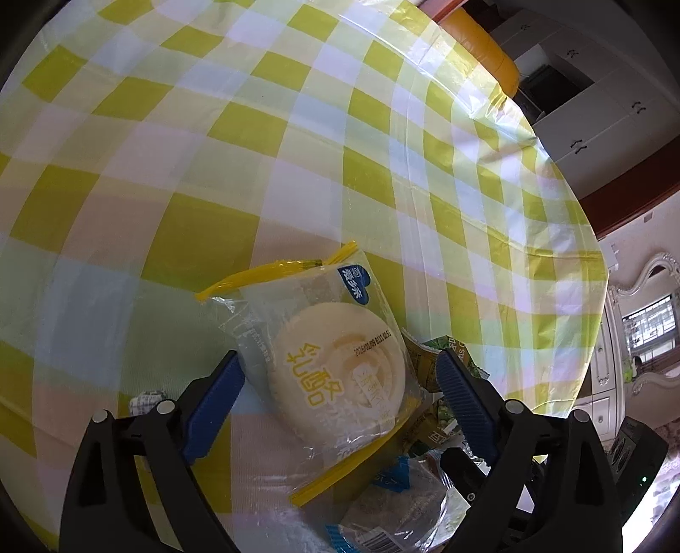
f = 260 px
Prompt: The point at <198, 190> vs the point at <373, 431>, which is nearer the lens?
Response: The point at <373, 431>

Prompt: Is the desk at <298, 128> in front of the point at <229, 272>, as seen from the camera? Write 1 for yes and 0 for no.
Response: 0

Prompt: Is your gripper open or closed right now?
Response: Open

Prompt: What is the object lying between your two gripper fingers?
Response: A packaged round bun or pastry

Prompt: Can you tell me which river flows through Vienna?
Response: The Danube flows through Vienna.

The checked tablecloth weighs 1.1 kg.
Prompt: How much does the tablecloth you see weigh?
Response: 1.1 kg

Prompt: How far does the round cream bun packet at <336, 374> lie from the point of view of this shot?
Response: 10.1 cm

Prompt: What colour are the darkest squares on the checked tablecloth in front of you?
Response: Yellow-green

